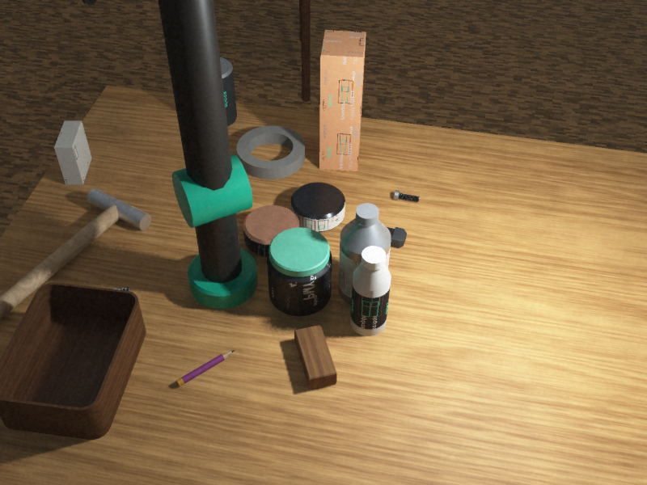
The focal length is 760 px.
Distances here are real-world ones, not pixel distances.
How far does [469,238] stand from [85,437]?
2.041 ft

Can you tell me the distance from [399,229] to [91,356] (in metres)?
0.480

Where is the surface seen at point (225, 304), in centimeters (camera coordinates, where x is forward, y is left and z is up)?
(105.4, 13.7, -8.6)

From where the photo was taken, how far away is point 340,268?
3.442 ft

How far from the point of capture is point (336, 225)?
117.3 cm

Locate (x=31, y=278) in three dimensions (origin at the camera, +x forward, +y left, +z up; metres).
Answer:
(1.069, 0.413, -0.051)

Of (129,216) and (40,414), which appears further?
(129,216)

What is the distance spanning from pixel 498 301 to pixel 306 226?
308 millimetres

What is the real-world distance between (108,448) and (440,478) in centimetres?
39.8

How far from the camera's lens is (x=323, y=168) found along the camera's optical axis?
1277 mm

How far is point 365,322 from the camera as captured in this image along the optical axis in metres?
1.014

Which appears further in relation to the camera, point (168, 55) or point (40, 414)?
point (40, 414)

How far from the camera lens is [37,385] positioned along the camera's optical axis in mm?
970

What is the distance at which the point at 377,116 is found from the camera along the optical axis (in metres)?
2.487

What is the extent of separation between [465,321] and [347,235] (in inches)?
8.30

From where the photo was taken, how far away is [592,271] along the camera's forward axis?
3.684 ft

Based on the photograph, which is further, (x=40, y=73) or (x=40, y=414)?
(x=40, y=73)

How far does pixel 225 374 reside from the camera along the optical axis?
3.242 ft

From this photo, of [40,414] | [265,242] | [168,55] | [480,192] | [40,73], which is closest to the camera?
[168,55]

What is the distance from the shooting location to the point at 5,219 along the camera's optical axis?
2131 mm

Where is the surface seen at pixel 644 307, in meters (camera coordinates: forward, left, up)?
(1.075, -0.457, -0.093)

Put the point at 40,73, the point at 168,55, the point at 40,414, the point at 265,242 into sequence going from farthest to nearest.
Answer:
the point at 40,73
the point at 265,242
the point at 40,414
the point at 168,55

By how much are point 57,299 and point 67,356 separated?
0.264 feet
